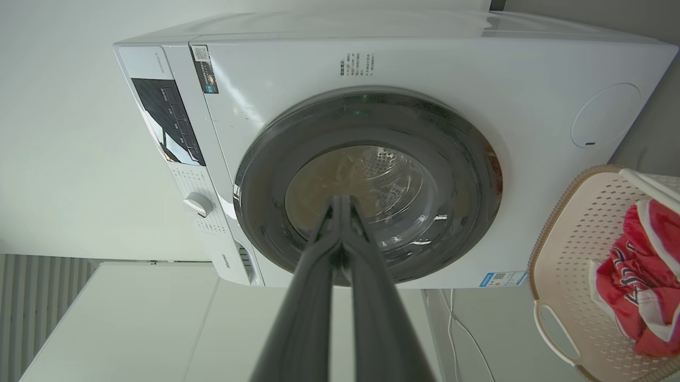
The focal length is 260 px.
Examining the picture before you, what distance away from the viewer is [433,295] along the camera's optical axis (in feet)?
4.68

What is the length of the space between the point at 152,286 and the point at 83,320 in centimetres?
30.7

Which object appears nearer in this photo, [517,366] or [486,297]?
[517,366]

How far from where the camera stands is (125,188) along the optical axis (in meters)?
1.18

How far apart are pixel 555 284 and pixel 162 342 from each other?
1431 mm

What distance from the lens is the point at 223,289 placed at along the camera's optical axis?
1.32 m

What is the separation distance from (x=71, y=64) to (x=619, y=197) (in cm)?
149.3

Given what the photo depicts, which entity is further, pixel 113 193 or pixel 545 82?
pixel 113 193

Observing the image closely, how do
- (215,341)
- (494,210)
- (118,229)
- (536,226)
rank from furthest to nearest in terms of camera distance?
(118,229) → (215,341) → (536,226) → (494,210)

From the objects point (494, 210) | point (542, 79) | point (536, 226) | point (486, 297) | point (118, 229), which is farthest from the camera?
point (118, 229)

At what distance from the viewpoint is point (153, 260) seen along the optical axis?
1508mm

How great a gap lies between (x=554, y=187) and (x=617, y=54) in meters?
0.24

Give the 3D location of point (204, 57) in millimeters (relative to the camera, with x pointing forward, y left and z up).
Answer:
(359, 184, 181)

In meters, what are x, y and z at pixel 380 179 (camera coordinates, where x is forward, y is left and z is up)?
(0.552, -0.090, 0.019)

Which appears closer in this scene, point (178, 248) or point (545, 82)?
point (545, 82)

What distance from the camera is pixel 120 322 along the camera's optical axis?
117.9cm

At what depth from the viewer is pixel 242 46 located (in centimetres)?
34.9

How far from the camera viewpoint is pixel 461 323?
114.7cm

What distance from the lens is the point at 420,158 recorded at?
439 millimetres

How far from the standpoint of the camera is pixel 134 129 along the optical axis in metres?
0.99

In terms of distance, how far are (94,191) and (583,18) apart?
5.977 feet

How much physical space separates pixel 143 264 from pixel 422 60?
1.71 metres

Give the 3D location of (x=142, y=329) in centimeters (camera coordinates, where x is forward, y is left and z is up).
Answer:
(115.9, 88.5, -64.5)
